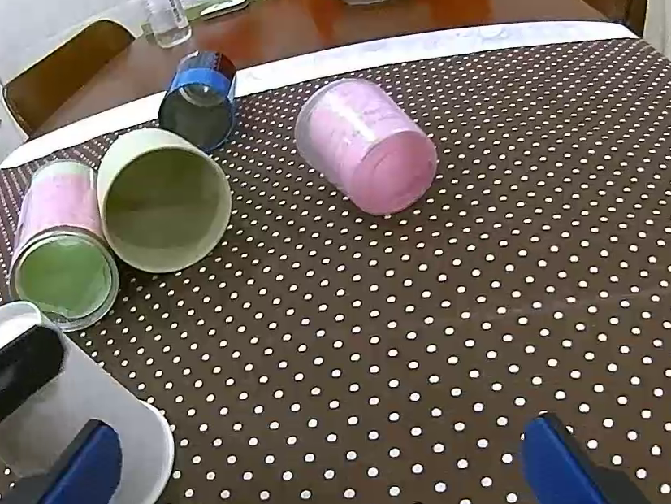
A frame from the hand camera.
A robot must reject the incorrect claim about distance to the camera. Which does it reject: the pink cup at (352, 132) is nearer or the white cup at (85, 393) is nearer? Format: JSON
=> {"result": "the pink cup is nearer"}
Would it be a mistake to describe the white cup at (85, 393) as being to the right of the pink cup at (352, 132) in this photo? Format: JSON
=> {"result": "yes"}
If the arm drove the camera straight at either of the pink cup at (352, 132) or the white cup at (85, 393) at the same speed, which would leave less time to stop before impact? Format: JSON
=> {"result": "the white cup"}
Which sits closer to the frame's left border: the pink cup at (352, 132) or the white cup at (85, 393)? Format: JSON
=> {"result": "the white cup"}
